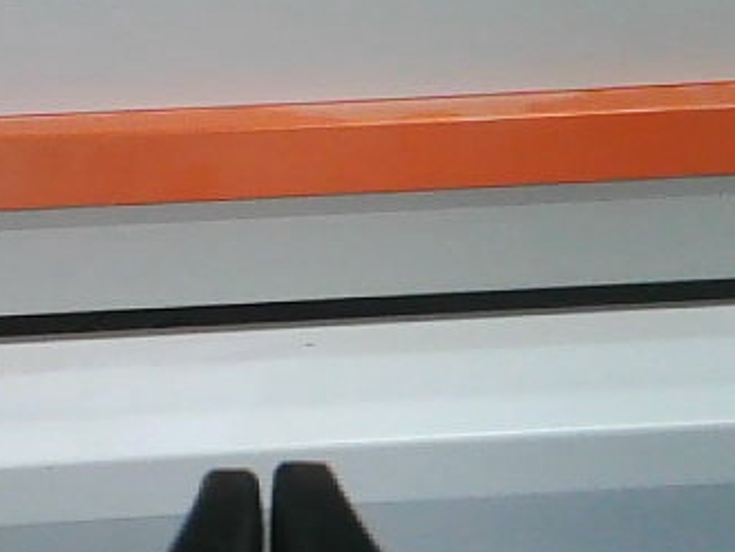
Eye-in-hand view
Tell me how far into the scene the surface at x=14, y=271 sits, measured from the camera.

The camera sees the surface at x=14, y=271 at a depth of 321 mm.

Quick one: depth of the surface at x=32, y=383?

Looking through the camera, the surface at x=32, y=383 is about 312 mm away.

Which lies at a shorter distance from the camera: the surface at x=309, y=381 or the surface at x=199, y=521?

Comparing how far the surface at x=309, y=381 and the surface at x=199, y=521 are from the camera, the nearer is the surface at x=199, y=521.

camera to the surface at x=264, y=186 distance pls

The surface at x=264, y=186 lies at roughly 304 mm from the camera.

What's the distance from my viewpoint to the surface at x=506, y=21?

The depth of the surface at x=506, y=21 is 318 mm.

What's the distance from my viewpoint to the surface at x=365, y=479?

Seen from the camera, the surface at x=365, y=479 lies at a depth of 299 mm.

